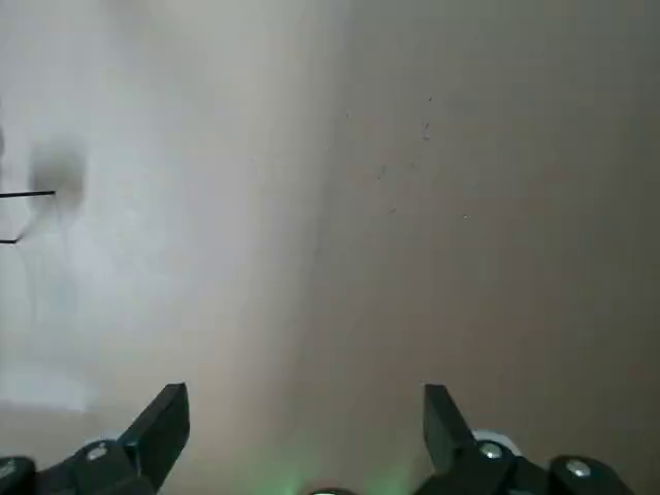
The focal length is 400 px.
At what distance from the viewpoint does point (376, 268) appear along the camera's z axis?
0.624 m

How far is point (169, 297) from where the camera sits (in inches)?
25.29

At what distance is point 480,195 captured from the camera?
59.8cm

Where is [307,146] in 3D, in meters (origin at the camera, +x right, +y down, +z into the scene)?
(-0.035, -0.152, 0.594)

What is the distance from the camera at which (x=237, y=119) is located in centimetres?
58.9

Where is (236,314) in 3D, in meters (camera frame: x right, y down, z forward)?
(-0.153, 0.104, 0.644)

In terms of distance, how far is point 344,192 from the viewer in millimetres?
604

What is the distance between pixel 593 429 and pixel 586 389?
2.96 inches

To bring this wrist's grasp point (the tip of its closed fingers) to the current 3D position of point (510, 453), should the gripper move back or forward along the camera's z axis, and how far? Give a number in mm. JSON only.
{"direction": "back", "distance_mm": 58}

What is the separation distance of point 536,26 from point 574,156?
191mm

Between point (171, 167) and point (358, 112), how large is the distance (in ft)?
0.961

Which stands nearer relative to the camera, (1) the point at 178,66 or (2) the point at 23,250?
(1) the point at 178,66

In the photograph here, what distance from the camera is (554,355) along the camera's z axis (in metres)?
0.641

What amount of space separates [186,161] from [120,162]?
10.3 cm

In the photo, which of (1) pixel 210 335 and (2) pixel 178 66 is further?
(1) pixel 210 335

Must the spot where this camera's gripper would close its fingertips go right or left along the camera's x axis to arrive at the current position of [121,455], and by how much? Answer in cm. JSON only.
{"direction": "left", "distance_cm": 4.2}

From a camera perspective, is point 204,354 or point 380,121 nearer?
point 380,121

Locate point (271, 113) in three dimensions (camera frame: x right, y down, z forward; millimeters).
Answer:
(-88, -199, 587)

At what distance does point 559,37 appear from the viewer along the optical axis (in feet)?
1.815

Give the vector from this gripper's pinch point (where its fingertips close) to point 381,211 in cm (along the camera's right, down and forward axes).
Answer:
(8.4, -11.1, 45.2)

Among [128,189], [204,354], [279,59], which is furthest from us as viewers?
[204,354]

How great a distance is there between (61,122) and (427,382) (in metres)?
0.702

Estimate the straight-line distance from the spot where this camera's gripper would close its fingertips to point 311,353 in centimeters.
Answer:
51.1

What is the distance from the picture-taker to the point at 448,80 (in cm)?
56.9

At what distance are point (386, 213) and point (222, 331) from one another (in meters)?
0.324

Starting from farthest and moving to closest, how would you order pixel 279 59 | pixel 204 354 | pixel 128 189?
pixel 204 354, pixel 128 189, pixel 279 59

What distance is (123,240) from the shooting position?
0.628m
